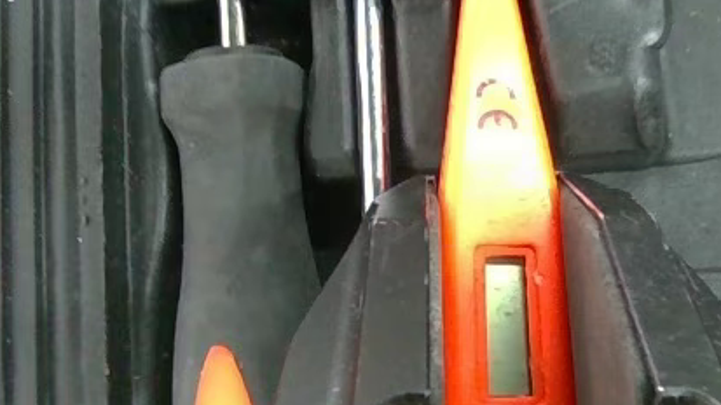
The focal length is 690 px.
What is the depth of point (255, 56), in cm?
10.1
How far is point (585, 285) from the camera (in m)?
0.079
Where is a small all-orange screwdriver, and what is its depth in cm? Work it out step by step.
Location: (494, 267)
Endpoints: (442, 206), (557, 205)
Apparent size = sqrt((557 - 442)^2 + (206 - 205)^2) = 115 px
Real size ≈ 1.5 cm
Depth = focal length * real size / apparent size = 690 * 1.5 / 115 = 9.0 cm
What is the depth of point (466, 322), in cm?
8.6
